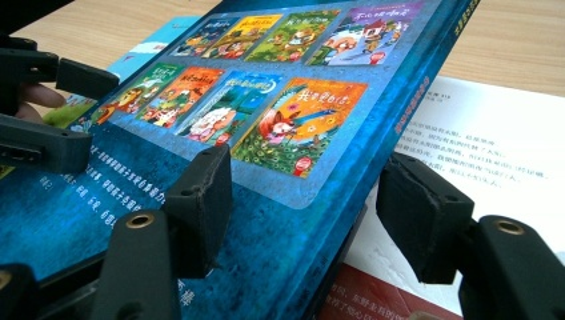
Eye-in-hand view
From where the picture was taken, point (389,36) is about 13.6 centimetres away.
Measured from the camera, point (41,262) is 11.9 centimetres away.
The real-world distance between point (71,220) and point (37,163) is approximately 4.0 centimetres.
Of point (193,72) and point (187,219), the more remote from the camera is point (193,72).
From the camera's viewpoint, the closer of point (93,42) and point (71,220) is point (71,220).
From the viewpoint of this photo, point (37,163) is 14.8 centimetres away.
